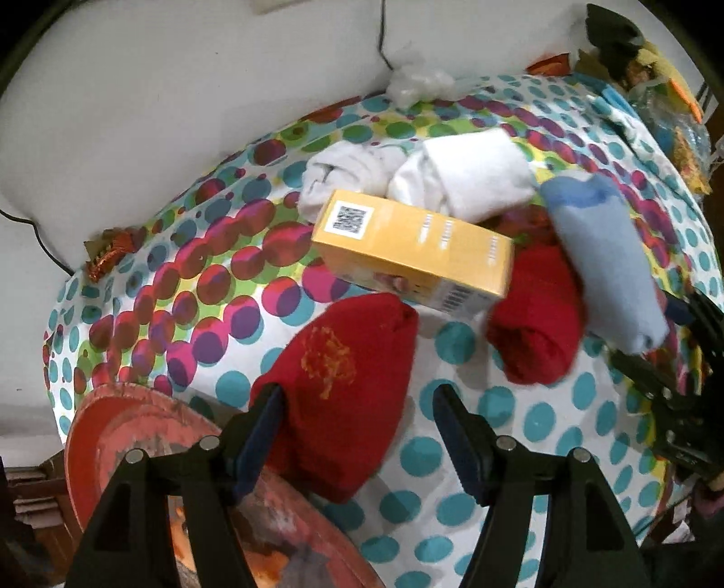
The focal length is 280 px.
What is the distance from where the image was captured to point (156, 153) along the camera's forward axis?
152 mm

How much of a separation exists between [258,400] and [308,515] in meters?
0.062

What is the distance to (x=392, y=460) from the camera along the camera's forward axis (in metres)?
0.139

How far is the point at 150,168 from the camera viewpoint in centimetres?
16.1

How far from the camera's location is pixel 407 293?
0.143 m

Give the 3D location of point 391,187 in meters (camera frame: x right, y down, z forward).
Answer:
(0.019, -0.072, 0.147)

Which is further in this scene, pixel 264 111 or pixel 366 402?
pixel 264 111

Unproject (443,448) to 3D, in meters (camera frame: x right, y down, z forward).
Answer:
(0.048, 0.076, 0.137)

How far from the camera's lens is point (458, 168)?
117 millimetres

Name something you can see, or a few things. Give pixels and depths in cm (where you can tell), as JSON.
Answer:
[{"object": "dotted tablecloth", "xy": [511, 421], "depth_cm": 13.5}, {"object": "red tray", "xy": [135, 434], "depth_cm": 15.6}, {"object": "blue sock", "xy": [606, 267]}, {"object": "yellow box", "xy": [416, 251], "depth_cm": 11.0}, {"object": "red sock", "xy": [344, 389], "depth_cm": 10.9}]

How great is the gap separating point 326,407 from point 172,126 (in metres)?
0.225

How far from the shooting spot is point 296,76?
15.6cm

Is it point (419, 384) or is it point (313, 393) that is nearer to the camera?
point (313, 393)

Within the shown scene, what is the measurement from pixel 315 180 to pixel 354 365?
0.346 ft

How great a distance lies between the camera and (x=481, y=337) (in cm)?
14.8

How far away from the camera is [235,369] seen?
159mm

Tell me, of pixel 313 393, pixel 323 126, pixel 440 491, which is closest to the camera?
pixel 313 393

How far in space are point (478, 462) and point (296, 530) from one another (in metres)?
0.136
